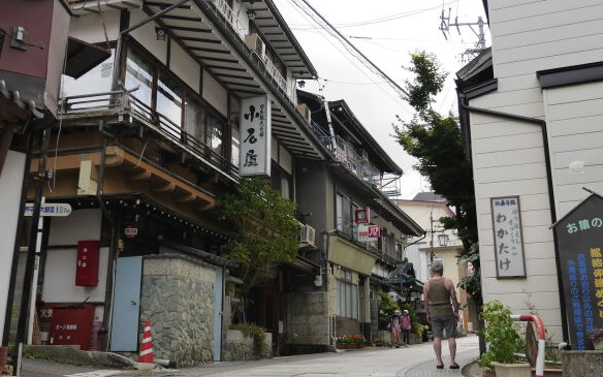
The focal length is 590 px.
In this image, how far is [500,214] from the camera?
10.6 metres

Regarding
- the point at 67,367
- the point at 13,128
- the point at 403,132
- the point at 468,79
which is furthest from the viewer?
the point at 403,132

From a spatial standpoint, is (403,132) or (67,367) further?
(403,132)

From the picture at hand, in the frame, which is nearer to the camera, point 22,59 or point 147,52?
point 22,59

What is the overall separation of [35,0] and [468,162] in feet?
34.9

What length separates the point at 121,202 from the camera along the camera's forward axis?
13414 mm

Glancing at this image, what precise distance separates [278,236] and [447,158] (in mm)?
5630

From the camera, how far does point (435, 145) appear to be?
52.3 feet

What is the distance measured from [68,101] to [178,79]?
3288 mm

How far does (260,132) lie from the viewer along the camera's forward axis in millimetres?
18515

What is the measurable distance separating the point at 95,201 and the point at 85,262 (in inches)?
57.8

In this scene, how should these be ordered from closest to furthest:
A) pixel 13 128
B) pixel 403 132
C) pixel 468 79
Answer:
1. pixel 13 128
2. pixel 468 79
3. pixel 403 132

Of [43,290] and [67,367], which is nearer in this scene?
[67,367]

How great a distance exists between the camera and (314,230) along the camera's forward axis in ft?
77.8

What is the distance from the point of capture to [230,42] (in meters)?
16.6

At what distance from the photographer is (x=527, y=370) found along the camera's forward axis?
7.64 metres

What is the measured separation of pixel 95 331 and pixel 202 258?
3.15 metres

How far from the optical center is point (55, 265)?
14329 mm

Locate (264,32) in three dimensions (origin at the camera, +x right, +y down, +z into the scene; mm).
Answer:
(-1444, -6142, 23216)

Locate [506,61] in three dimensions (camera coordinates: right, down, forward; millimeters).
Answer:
(4053, -2512, 11632)

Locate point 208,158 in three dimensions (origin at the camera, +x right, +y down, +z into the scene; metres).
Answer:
(-2.73, -0.88, 17.25)

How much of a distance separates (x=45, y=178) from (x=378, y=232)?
19198mm

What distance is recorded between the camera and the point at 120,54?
14009 mm
